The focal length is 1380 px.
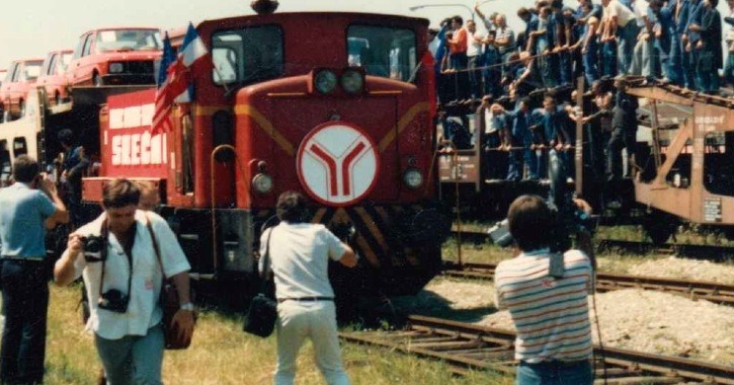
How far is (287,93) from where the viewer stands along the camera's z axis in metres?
14.1

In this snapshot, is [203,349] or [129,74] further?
[129,74]

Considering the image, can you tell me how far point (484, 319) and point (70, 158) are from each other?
22.4ft

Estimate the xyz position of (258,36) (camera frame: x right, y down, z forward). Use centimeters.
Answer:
(-113, -162, 1437)

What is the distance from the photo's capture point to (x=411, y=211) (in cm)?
1462

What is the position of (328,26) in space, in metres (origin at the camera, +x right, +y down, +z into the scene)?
(-0.40, -1.72, 14.32)

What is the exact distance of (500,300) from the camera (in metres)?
6.11

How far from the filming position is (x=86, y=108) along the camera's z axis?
1835 centimetres

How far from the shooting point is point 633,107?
18646 mm

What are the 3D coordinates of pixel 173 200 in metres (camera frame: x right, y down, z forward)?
(-2.12, 0.09, 15.10)

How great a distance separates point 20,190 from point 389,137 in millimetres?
5197

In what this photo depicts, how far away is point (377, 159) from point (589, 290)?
8.51 m

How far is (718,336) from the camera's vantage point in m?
12.5

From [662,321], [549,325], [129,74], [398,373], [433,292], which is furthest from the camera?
[129,74]

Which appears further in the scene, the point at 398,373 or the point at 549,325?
the point at 398,373

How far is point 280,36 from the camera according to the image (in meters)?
14.3

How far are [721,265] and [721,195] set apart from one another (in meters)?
0.91

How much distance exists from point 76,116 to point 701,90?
8.42 m

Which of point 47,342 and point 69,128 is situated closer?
point 47,342

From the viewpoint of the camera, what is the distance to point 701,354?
12.0m

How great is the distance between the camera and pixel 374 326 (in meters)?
14.3

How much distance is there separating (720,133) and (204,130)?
24.9ft

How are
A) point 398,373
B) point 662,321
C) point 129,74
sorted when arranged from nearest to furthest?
point 398,373
point 662,321
point 129,74
